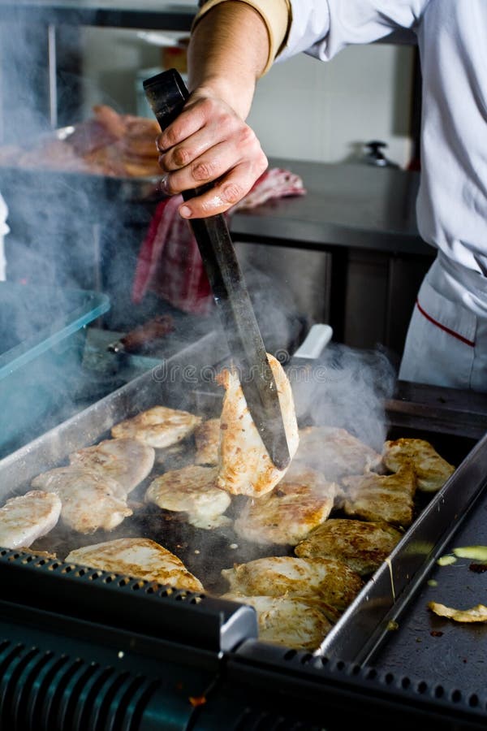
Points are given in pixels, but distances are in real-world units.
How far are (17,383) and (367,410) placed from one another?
98cm

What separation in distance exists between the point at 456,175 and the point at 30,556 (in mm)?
1794

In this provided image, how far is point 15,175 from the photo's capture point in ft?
15.8

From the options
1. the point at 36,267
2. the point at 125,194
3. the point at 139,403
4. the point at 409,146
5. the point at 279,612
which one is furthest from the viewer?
the point at 409,146

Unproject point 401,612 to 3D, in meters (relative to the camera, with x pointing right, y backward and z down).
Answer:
(0.30, -1.64, 0.47)

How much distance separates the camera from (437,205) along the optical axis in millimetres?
2607

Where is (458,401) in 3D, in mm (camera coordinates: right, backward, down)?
(602, -2389, 101)

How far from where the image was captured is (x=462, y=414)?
2.34 metres

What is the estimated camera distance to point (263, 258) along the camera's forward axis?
4562mm

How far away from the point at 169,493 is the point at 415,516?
61 centimetres

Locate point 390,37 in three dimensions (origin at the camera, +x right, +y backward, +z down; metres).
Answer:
(0.50, -2.93, -1.12)

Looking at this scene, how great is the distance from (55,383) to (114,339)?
0.38 m

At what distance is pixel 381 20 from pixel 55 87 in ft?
10.8

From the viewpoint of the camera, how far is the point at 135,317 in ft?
13.0

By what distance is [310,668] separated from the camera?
1129 mm

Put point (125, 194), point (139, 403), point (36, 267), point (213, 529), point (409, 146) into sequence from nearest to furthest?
point (213, 529) < point (139, 403) < point (36, 267) < point (125, 194) < point (409, 146)

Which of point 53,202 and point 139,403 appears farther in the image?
point 53,202

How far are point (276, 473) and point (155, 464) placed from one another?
0.47 metres

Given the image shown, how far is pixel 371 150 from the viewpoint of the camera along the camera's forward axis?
6.16 m

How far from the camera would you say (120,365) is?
2.62 metres

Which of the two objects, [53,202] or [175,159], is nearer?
[175,159]

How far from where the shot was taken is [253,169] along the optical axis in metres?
1.80

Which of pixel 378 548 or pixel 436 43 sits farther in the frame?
pixel 436 43
